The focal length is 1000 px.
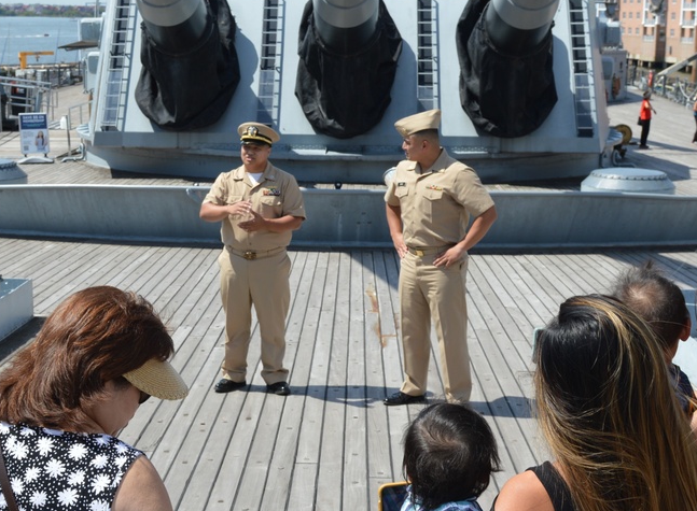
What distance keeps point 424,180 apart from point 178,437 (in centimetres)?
158

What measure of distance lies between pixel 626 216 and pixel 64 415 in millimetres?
7164

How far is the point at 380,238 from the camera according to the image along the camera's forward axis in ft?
26.7

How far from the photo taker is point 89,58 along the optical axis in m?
11.3

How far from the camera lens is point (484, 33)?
344 inches

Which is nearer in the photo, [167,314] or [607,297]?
[607,297]

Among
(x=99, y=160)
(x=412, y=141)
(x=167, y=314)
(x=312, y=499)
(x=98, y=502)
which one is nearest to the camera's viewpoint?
(x=98, y=502)

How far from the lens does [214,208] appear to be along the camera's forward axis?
4717mm

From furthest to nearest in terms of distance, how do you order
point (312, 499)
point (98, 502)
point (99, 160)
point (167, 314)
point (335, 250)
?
point (99, 160) > point (335, 250) > point (167, 314) > point (312, 499) > point (98, 502)

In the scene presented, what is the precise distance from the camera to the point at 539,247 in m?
8.13

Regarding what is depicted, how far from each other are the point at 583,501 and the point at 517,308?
16.3 feet

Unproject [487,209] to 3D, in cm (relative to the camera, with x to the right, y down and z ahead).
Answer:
(62, -21, 448)

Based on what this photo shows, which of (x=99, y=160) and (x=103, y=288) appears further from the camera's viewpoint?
(x=99, y=160)

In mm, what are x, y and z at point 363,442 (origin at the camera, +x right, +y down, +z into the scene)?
(64, 803, 4301)

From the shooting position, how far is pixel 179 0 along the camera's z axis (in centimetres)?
817

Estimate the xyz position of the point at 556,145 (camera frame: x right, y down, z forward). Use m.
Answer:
(1.89, -1.00, 9.22)

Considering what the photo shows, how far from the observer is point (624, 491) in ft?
4.99

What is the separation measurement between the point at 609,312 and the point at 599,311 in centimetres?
1

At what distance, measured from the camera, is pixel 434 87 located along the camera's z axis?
943 cm

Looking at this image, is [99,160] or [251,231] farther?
[99,160]

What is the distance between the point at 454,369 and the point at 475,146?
4957 millimetres

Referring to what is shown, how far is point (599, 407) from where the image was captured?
151cm

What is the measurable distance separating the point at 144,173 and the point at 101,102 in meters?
0.79
